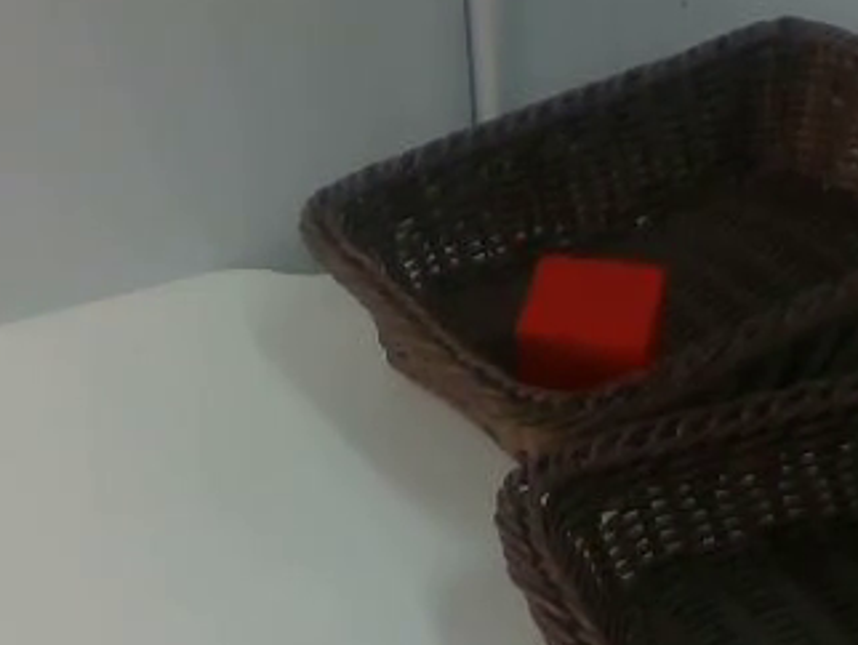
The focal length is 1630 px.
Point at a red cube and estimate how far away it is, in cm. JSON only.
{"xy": [592, 310], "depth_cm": 61.0}
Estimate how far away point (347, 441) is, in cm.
66.4
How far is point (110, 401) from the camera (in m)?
0.688
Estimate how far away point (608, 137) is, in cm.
73.4
